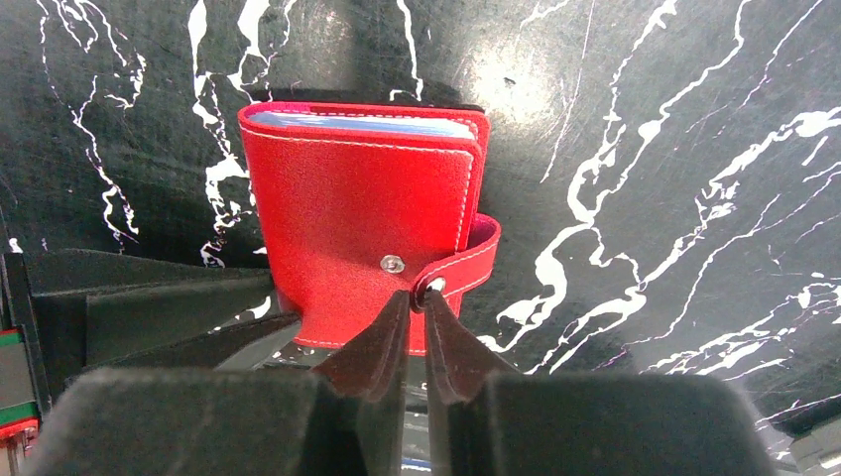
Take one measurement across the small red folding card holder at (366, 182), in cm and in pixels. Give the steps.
Actual size ≈ 7.7 cm
Opposite edges: (261, 229), (476, 206)
Size in pixels = sqrt((476 - 261)^2 + (229 - 206)^2) = 216 px
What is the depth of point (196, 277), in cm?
16.3
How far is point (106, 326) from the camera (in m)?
0.146
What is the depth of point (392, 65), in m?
0.131
